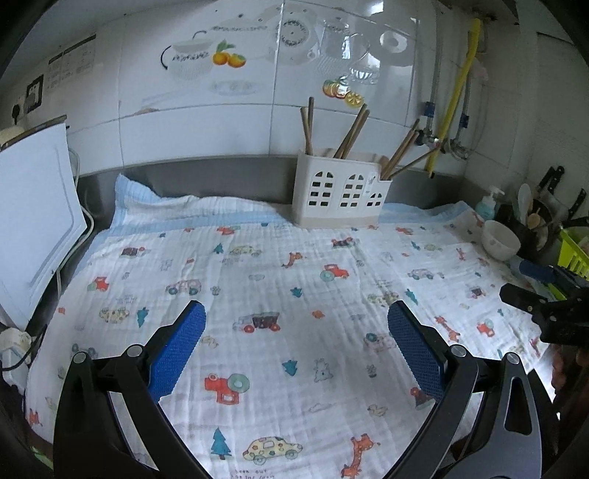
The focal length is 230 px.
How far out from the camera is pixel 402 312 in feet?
0.309

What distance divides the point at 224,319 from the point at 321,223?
26.3 centimetres

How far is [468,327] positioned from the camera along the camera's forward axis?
0.251m

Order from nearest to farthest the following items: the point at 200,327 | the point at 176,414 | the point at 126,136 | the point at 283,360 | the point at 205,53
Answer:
the point at 200,327 → the point at 176,414 → the point at 283,360 → the point at 205,53 → the point at 126,136

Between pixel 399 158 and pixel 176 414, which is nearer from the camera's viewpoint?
pixel 176 414

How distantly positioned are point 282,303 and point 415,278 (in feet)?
0.748

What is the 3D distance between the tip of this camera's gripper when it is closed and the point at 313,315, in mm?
151

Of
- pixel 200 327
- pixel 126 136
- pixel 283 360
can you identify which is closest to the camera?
pixel 200 327

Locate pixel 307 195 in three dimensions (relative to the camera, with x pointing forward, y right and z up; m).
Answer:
(0.397, 0.020, 0.076)

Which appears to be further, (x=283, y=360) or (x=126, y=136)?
(x=126, y=136)

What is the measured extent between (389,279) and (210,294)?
0.264 meters

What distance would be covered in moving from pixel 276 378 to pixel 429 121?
0.614 meters

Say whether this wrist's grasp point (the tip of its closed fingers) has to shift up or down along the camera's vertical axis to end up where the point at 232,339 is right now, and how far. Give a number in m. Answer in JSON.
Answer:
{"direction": "down", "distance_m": 0.077}

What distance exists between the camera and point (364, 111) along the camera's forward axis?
29.6cm

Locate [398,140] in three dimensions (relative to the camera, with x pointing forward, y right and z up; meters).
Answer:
(0.497, 0.259, 0.250)

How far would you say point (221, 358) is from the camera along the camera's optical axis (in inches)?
8.06

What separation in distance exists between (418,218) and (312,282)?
0.387 metres

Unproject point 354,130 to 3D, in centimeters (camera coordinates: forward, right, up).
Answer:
(32.1, 9.1, 17.0)

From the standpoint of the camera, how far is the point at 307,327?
0.253m

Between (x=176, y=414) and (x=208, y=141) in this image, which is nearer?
(x=176, y=414)

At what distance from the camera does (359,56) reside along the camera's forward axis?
1.177 ft

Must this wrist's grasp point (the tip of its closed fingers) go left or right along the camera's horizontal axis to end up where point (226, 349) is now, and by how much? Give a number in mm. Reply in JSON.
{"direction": "left", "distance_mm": 75}

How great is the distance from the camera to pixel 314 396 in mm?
182

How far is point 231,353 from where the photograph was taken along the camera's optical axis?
211 millimetres

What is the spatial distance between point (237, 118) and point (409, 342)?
44.9cm

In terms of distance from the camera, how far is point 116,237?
0.337 meters

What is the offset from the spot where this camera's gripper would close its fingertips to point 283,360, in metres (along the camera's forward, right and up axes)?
(0.083, -0.014, -0.093)
